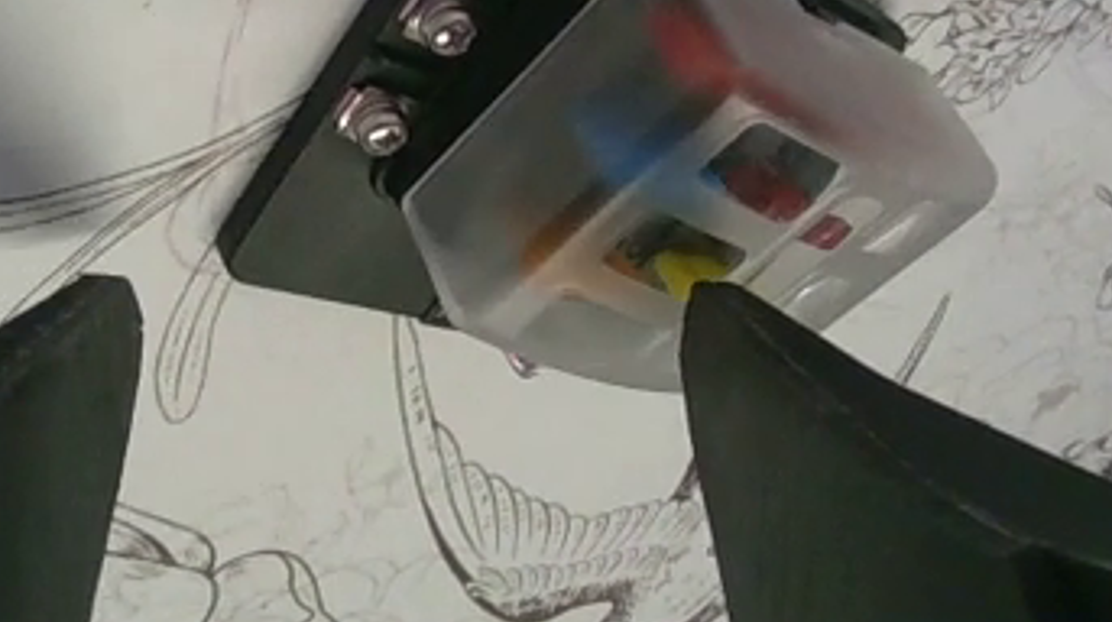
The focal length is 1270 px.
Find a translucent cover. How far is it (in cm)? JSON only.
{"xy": [708, 131], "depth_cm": 13.9}
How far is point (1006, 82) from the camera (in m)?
0.217
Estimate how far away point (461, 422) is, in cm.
21.6
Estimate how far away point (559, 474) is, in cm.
23.9
